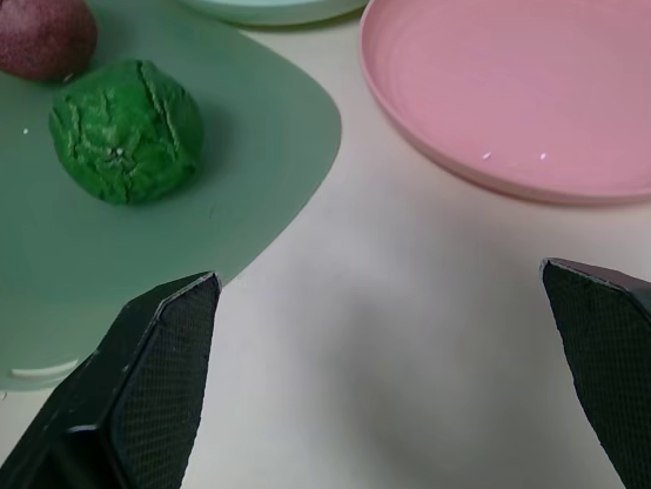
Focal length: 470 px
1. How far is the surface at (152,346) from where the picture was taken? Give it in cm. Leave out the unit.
6.6
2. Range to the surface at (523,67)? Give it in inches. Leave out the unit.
10.1
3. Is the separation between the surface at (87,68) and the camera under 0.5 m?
Yes.
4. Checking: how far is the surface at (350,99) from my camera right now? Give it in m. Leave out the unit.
0.249
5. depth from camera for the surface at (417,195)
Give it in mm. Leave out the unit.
217
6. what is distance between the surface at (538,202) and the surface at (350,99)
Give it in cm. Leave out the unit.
11.0
